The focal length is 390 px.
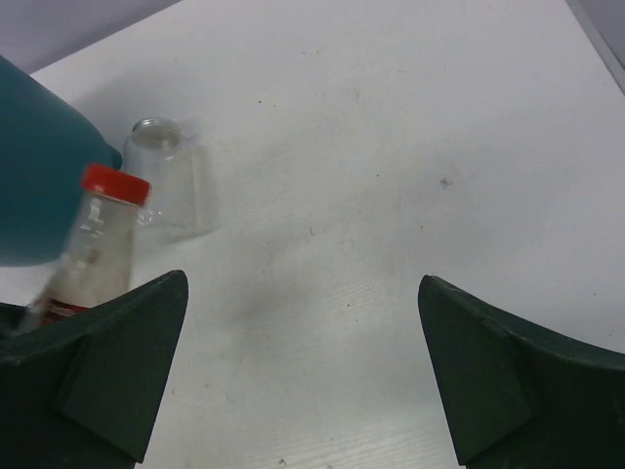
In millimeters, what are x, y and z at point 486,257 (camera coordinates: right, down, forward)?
(163, 22, 354)

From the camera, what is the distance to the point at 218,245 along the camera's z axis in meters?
0.427

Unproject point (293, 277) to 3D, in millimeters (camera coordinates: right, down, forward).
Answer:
(-17, 46, 396)

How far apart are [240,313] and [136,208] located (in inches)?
7.47

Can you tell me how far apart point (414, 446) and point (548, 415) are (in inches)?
12.20

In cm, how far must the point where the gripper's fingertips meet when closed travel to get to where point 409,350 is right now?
24.1

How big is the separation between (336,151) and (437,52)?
154 millimetres

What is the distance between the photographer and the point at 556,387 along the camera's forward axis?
67 mm

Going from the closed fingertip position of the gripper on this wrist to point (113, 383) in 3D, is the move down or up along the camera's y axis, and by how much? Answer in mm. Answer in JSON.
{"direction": "down", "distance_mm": 18}

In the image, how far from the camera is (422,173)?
0.387m

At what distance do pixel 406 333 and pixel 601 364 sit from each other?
304 mm

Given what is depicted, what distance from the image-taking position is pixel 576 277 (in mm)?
331

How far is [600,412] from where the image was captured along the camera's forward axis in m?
0.057

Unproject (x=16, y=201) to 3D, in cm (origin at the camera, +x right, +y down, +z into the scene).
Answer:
(-27.1, -2.9, 35.0)

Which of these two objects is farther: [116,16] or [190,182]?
[116,16]

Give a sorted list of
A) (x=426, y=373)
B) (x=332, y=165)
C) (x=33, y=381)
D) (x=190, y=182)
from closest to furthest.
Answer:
(x=33, y=381) → (x=426, y=373) → (x=332, y=165) → (x=190, y=182)

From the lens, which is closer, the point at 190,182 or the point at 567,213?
the point at 567,213

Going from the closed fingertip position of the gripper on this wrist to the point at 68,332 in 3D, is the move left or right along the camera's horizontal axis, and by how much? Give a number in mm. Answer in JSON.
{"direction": "left", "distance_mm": 51}

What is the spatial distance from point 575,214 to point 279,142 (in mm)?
302

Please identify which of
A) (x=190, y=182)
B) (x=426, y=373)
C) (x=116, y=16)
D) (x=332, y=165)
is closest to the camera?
(x=426, y=373)

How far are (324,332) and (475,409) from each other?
283 millimetres

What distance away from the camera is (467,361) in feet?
0.340

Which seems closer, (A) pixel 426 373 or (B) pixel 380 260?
(A) pixel 426 373

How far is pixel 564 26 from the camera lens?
15.15 inches

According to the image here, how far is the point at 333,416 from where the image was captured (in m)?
0.356

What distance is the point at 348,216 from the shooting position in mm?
396

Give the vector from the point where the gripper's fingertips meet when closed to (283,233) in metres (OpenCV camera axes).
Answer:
(-0.026, -0.019, 0.261)
